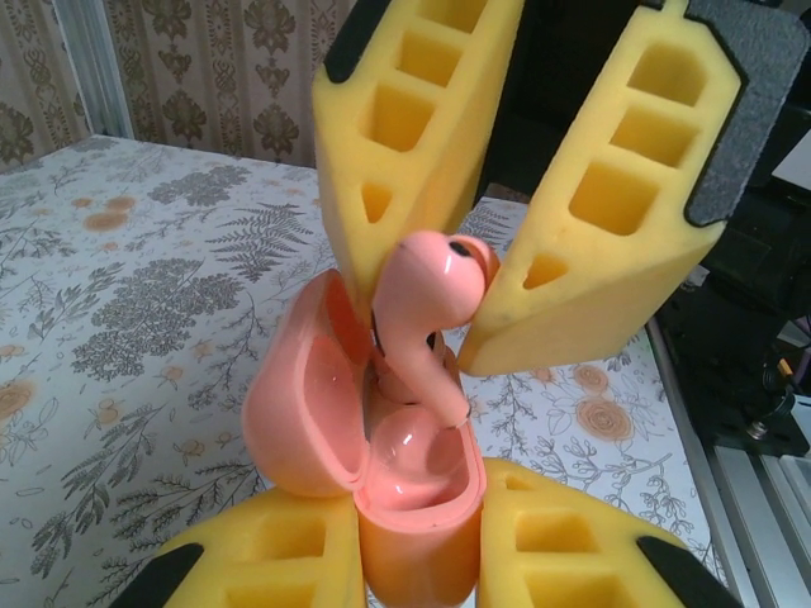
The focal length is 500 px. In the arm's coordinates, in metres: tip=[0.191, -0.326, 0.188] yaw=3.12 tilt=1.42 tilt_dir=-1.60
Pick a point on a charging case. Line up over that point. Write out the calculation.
Charging case: pixel (412, 508)
Spot straight below the gripper: (419, 485)
Offset right in the picture ≈ -0.002 m
Offset up in the picture ≈ -0.012 m
Picture right, in the arm's axes = (cos(yaw), sin(yaw)) = (cos(3.12), sin(3.12)) = (-1.000, 0.022)
Picture up, in the arm's axes = (-sin(yaw), cos(yaw)) = (-0.022, -1.000)
Move = offset right × picture right + offset up × picture up = -0.002 × (-1.000, 0.022) + (-0.012) × (-0.022, -1.000) = (0.002, 0.012) m
New position = tip + move = (0.191, -0.326) + (0.002, 0.012) = (0.193, -0.314) m
Length of the move = √(0.002² + 0.012²) = 0.012 m
Lined up before moving (within 0.02 m)? 0.012 < 0.02, so yes
